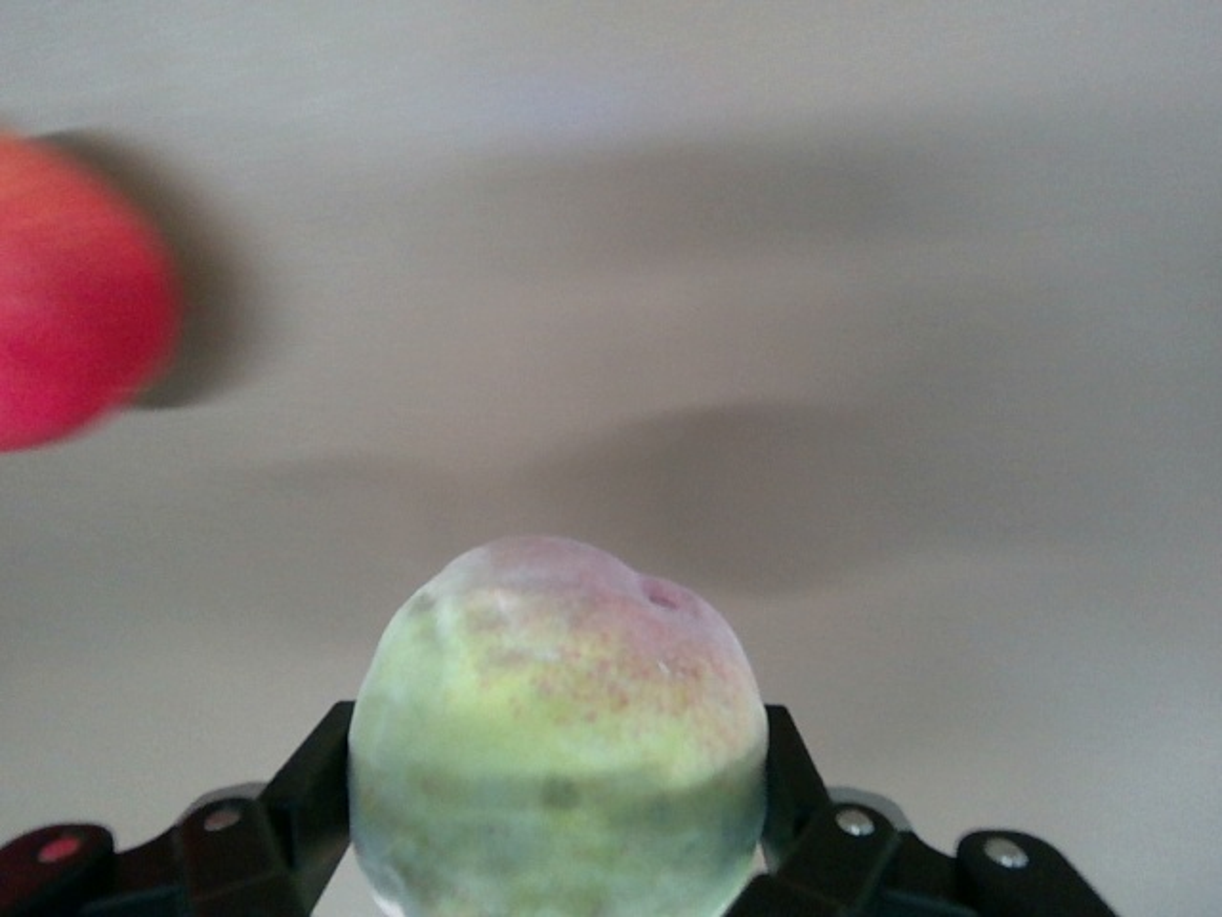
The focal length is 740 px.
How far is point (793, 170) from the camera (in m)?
0.214
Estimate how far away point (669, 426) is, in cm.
24.8
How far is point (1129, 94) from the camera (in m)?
0.209
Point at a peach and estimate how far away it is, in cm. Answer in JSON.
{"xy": [558, 740], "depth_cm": 11.3}
